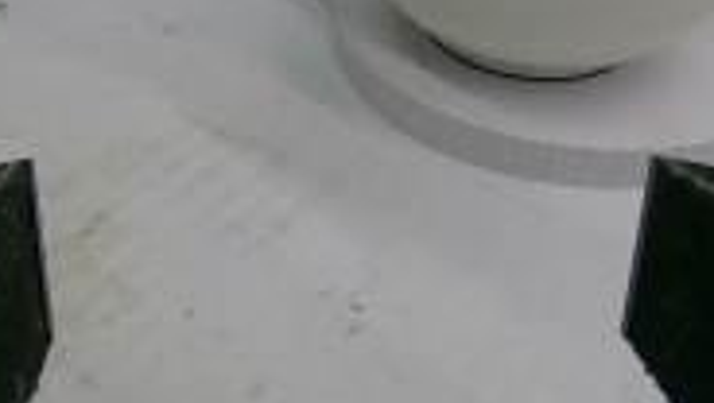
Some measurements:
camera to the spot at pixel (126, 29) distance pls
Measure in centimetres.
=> It's 33.0 cm away.
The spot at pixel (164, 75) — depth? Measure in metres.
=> Close to 0.304 m.
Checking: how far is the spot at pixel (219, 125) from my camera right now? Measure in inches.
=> Roughly 11.1 in from the viewpoint.
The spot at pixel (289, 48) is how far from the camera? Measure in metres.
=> 0.324 m.
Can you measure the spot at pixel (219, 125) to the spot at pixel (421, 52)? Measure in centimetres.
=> approx 7.6 cm
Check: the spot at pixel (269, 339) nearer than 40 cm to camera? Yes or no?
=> yes
